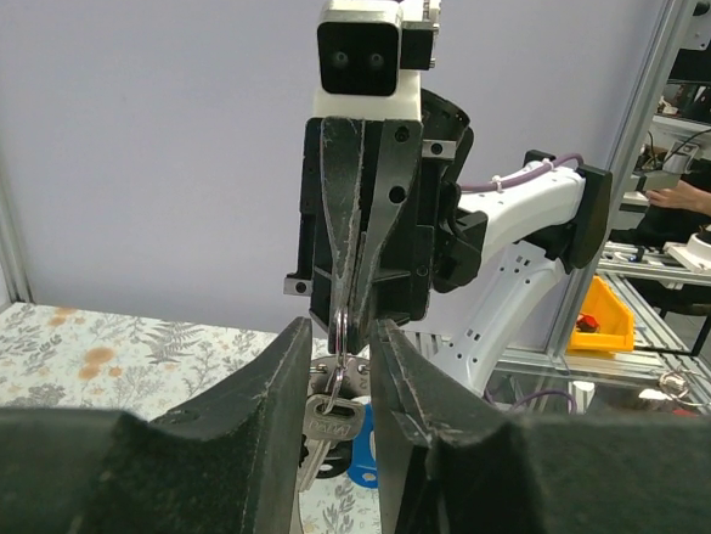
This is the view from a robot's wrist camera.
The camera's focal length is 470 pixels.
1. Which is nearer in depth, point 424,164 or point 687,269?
point 424,164
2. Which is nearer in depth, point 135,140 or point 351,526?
point 351,526
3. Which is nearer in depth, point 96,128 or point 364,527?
point 364,527
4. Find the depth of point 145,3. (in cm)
68.1
